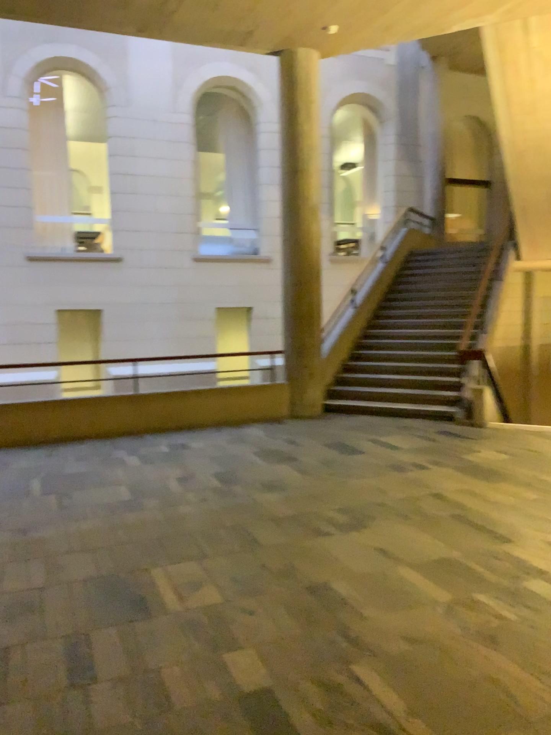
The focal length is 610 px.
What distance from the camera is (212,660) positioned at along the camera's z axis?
2.67 m

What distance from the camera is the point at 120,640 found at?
2840 millimetres

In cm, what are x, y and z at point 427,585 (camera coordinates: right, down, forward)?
(84, 123, 335)

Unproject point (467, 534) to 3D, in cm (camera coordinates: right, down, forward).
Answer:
(128, 116, 407)

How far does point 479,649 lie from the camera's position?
2738mm

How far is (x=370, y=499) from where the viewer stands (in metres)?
4.75

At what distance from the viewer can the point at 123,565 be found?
3.66 metres

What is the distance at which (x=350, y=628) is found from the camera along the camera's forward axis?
291 cm

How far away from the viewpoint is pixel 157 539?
160 inches

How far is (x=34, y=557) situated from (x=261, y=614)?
5.24 feet

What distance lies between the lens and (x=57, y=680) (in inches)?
100

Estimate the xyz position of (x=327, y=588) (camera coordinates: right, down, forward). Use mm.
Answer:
(287, 1242, 3332)

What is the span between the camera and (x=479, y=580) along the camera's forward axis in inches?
135

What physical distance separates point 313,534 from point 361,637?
4.27 feet
